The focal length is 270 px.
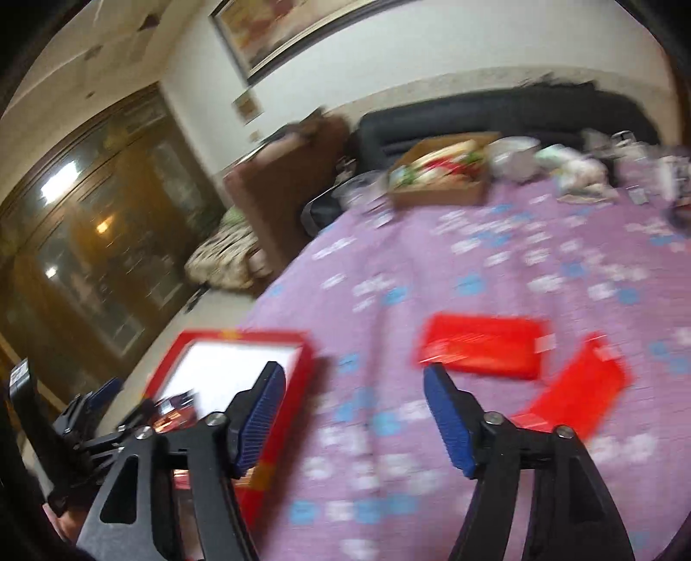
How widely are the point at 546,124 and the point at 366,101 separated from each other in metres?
1.15

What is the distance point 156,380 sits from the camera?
302mm

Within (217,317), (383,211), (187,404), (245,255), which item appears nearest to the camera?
(187,404)

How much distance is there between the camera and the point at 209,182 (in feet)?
8.89

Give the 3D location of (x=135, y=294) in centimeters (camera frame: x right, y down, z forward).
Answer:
(-233.4, -2.3, 215.7)

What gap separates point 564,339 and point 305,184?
1430 mm

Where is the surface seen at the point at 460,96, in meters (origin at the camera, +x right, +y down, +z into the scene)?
(0.579, -1.086, 1.041)

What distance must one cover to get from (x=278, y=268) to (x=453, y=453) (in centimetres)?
150.8

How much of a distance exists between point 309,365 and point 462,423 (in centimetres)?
18.6

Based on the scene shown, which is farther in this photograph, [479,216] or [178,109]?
[178,109]

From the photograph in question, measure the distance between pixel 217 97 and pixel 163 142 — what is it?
0.91 meters

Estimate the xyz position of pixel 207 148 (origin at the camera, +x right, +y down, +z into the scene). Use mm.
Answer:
(-1728, -1778, 2461)

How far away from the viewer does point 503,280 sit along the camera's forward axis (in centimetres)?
23.8

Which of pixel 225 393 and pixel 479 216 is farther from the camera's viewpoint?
pixel 479 216

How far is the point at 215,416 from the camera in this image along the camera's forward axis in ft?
0.25

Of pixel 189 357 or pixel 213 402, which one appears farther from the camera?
pixel 189 357

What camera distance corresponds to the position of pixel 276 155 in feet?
3.89

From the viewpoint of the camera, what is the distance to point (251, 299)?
1.99 m

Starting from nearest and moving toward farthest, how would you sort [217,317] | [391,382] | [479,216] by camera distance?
[391,382] < [479,216] < [217,317]

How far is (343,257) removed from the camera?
0.37 m

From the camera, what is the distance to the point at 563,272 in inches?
8.17

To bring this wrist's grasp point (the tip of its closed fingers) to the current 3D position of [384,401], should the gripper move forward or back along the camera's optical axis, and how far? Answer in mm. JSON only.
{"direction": "forward", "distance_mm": 75}

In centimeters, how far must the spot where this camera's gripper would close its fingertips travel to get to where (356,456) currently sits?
9.6

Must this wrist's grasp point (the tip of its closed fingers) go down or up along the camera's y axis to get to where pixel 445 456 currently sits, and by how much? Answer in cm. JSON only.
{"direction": "down", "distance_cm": 7.4}

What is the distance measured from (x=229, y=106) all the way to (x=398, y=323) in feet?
9.12

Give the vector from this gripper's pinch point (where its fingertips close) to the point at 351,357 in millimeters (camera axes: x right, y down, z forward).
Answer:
(-2, 21, 120)

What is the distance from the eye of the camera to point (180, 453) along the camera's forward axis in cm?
6.1
